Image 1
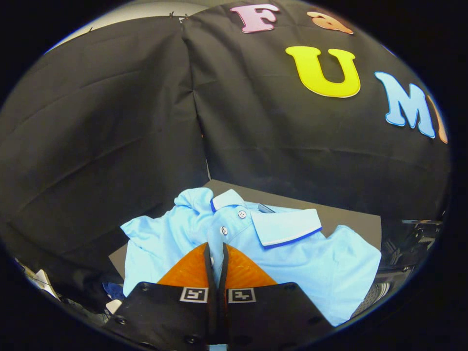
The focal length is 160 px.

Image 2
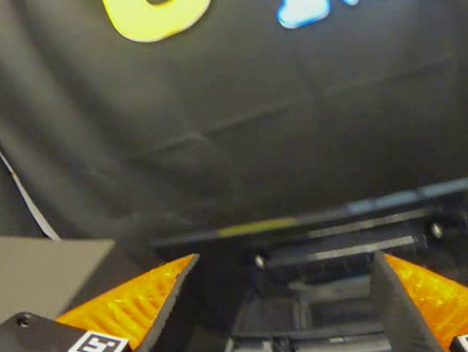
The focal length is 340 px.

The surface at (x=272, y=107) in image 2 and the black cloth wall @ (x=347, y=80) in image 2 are 18.0 cm apart.
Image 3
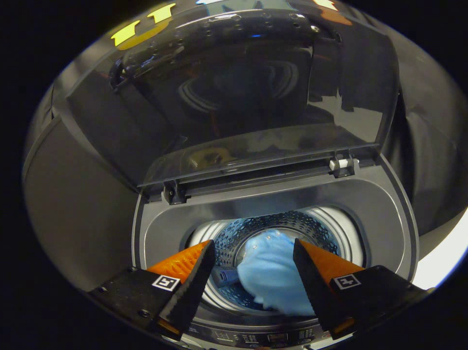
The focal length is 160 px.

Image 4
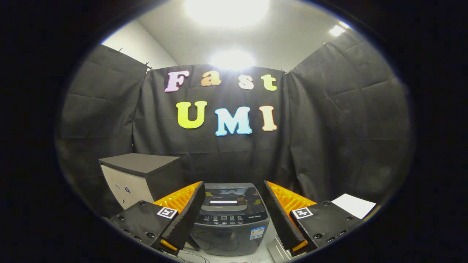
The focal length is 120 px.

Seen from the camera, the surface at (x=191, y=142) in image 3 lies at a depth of 21.1 cm.
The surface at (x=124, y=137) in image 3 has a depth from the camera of 19.1 cm.
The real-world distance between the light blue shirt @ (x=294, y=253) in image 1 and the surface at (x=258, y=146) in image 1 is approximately 63.2 cm.
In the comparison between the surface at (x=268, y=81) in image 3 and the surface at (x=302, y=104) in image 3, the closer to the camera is the surface at (x=268, y=81) in image 3.
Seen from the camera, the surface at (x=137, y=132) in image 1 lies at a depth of 55.2 cm.
